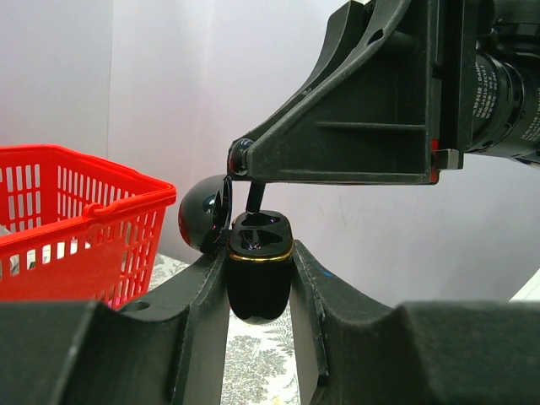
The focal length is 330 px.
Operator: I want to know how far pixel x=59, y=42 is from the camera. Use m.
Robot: 0.634
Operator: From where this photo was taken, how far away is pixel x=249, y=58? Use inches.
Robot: 25.3
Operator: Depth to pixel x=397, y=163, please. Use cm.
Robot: 15.1
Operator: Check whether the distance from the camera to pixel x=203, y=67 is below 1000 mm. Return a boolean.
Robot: True
